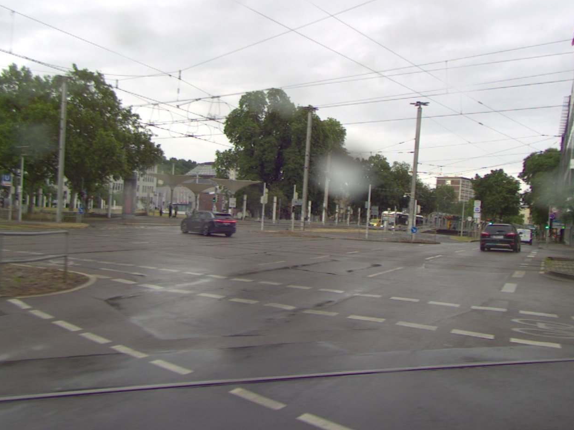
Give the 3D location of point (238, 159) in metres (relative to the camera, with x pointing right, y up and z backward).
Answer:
(-8.32, 9.02, -77.60)

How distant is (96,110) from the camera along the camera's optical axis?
44384 millimetres

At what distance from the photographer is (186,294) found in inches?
304

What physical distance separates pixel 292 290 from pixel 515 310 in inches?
145

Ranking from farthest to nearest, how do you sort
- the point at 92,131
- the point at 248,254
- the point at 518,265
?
the point at 92,131 > the point at 248,254 > the point at 518,265

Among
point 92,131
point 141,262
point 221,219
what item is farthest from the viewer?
point 92,131

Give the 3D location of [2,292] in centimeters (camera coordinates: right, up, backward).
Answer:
(-446, -117, -690)

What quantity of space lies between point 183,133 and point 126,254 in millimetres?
12395

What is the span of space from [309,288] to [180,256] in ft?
20.3

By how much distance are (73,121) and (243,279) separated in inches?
1605

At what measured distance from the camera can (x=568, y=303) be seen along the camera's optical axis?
27.0 ft

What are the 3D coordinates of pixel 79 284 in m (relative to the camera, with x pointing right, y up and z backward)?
(-3.77, -1.21, -8.07)

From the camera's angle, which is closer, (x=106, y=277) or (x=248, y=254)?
(x=106, y=277)

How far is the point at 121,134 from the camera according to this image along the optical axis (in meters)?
44.4

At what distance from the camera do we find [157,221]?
44531 millimetres

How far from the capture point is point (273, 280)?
383 inches

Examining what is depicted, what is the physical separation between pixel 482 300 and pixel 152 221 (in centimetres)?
3985

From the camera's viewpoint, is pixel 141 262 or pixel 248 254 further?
pixel 248 254

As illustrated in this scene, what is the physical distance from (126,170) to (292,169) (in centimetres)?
3702

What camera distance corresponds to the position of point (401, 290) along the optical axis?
362 inches

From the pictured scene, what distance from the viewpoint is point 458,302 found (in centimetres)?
816

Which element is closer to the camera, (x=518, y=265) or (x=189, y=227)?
(x=518, y=265)

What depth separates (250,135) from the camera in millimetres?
77058
